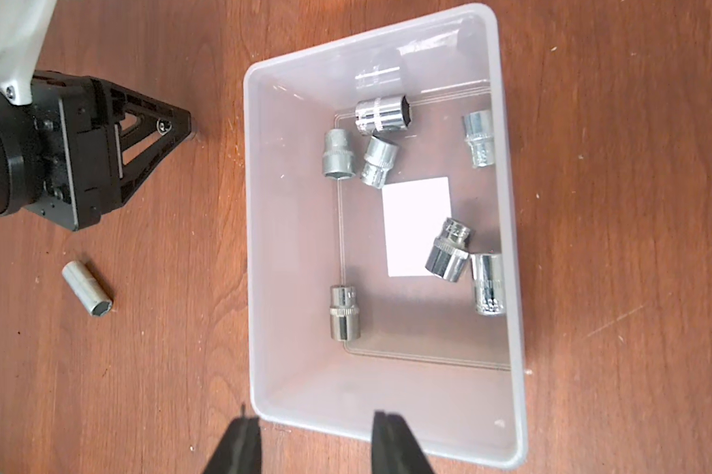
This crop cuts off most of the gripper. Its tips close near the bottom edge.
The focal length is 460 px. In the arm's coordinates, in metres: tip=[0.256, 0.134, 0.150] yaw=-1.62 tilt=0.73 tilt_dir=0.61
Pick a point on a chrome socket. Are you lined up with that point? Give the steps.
Chrome socket: pixel (447, 257)
Where the gripper would land if lowered straight down: (467, 323)
Offset right in the picture ≈ -0.005 m
Offset up in the picture ≈ 0.030 m
Picture right, in the arm's axes = (cos(yaw), sin(yaw)) = (cos(-1.62), sin(-1.62)) = (-0.049, -0.999)
Picture up, in the arm's axes = (-sin(yaw), cos(yaw)) = (0.999, -0.049)
Move = offset right × picture right + offset up × picture up = -0.005 × (-0.049, -0.999) + 0.030 × (0.999, -0.049) = (0.030, 0.004) m
Goal = tip + move = (0.256, 0.134) + (0.030, 0.004) = (0.286, 0.138) m
Length of the move = √(0.030² + 0.004²) = 0.030 m
Lined up (within 0.02 m)? 0.030 ≥ 0.02, so no
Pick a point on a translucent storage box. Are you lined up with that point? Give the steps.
Translucent storage box: pixel (430, 366)
Where the gripper would land if lowered straight down: (467, 323)
Offset right in the picture ≈ -0.018 m
Offset up in the picture ≈ -0.021 m
Picture right, in the arm's axes = (cos(yaw), sin(yaw)) = (cos(-1.62), sin(-1.62)) = (-0.049, -0.999)
Picture up, in the arm's axes = (-sin(yaw), cos(yaw)) = (0.999, -0.049)
Move = offset right × picture right + offset up × picture up = -0.018 × (-0.049, -0.999) + (-0.021) × (0.999, -0.049) = (-0.020, 0.019) m
Goal = tip + move = (0.256, 0.134) + (-0.020, 0.019) = (0.236, 0.153) m
Length of the move = √((-0.020)² + 0.019²) = 0.028 m
Lined up (within 0.02 m)? 0.028 ≥ 0.02, so no
